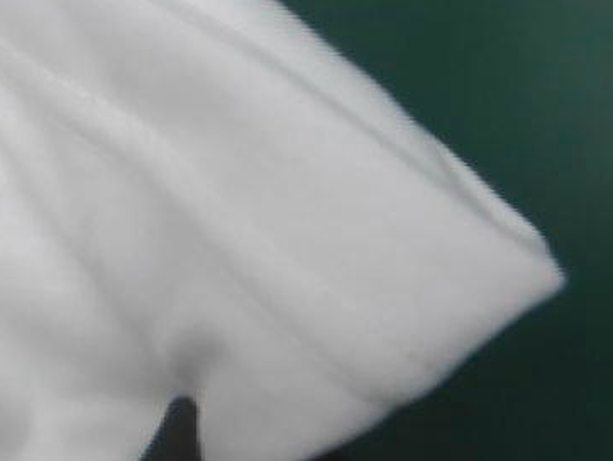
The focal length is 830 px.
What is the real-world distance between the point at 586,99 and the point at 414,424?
0.062m

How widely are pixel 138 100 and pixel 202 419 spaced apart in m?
0.044

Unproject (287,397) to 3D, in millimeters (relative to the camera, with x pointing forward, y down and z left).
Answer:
(108, 22, 3)

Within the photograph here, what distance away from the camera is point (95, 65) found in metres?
0.116

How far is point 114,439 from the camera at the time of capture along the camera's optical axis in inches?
5.02

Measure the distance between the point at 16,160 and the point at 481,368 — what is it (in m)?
0.084

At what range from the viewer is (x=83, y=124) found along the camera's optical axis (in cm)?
11.9

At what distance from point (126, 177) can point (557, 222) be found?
68mm

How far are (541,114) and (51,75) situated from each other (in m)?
0.074

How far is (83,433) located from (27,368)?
14 mm

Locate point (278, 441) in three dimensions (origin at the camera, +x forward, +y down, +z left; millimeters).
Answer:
(102, 26, 3)

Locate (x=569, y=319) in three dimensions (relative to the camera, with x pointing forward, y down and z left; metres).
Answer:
(0.142, 0.015, -0.043)

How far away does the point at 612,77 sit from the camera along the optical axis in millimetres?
130

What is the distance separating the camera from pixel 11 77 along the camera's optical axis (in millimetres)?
122

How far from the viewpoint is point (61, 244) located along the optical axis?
0.409 feet

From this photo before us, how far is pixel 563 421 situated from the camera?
0.482ft

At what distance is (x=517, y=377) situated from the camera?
14.6 centimetres

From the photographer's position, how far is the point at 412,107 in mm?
135
